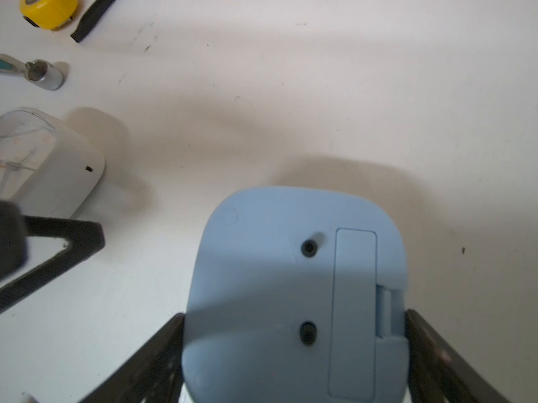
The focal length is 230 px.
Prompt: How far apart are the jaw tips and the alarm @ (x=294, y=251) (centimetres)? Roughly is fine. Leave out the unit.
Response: 3

